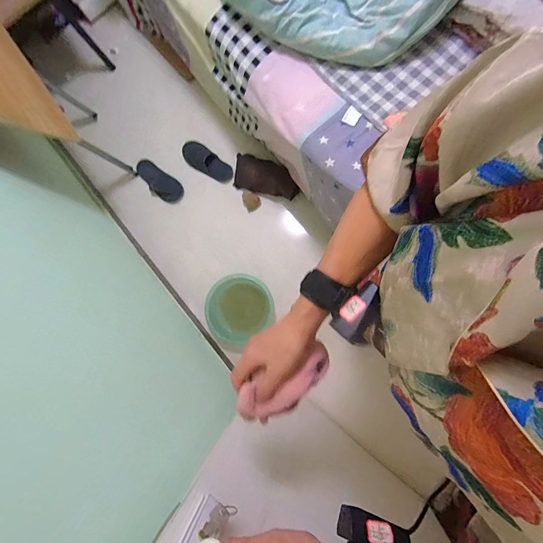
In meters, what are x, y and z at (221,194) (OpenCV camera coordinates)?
(-0.237, -0.363, 1.483)

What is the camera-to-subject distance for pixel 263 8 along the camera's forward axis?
860mm

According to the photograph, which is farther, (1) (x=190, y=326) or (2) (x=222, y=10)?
(1) (x=190, y=326)

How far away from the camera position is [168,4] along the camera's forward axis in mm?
1115

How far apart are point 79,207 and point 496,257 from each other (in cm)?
135.9

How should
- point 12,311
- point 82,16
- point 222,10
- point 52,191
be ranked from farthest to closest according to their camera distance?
1. point 82,16
2. point 52,191
3. point 222,10
4. point 12,311

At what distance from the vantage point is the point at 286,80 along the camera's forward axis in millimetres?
946

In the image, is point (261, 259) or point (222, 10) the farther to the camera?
point (261, 259)

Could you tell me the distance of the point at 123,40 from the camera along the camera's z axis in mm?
1712

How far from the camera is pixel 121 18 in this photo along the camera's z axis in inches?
64.91

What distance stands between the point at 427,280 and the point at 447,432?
0.397 feet

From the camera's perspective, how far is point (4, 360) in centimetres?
63.3

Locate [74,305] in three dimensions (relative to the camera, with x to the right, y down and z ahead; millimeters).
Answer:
(-562, 96, 894)

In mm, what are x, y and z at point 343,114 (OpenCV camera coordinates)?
(209, -454, 914)

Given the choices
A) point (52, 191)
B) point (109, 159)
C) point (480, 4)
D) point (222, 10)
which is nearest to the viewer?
point (480, 4)

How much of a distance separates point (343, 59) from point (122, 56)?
1.45m

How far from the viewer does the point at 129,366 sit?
910 mm

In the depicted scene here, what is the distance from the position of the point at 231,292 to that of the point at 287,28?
909 mm

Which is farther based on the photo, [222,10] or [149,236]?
[149,236]

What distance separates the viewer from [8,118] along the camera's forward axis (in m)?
0.87

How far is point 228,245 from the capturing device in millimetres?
1491

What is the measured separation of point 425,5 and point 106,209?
4.502ft

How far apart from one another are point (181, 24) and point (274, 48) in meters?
0.44
